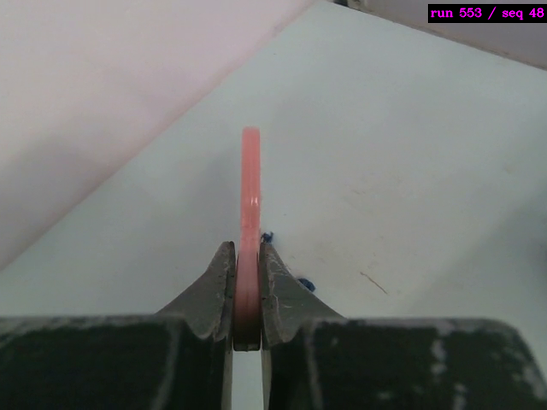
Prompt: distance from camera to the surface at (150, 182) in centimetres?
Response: 40.4 cm

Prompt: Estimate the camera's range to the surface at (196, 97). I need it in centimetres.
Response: 44.2 cm

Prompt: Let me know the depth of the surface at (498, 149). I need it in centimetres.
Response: 29.9 cm

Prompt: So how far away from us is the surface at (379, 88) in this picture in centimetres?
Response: 36.8 cm

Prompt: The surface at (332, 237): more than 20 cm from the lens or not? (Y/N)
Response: Y

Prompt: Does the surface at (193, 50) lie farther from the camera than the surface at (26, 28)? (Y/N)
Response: Y

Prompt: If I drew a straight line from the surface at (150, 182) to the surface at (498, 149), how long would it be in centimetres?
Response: 33.4 cm

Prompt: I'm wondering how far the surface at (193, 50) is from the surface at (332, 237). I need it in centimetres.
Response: 26.4 cm

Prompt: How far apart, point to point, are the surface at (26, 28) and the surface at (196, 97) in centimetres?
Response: 18.4 cm

